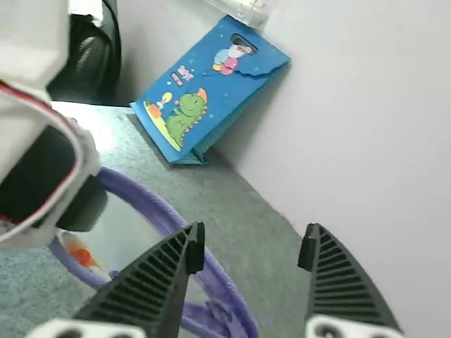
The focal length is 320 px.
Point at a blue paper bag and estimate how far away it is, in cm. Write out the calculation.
Pixel: (211, 91)
Opposite edges: (157, 147), (253, 30)
Apparent size = √((253 - 157)² + (147 - 30)²) = 151 px
True size ≈ 25.3 cm
Depth = focal length × true size / apparent size = 320 × 25.3 / 151 = 53.6 cm
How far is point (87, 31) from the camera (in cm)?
59.3
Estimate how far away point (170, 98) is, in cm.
56.0
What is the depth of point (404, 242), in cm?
41.1
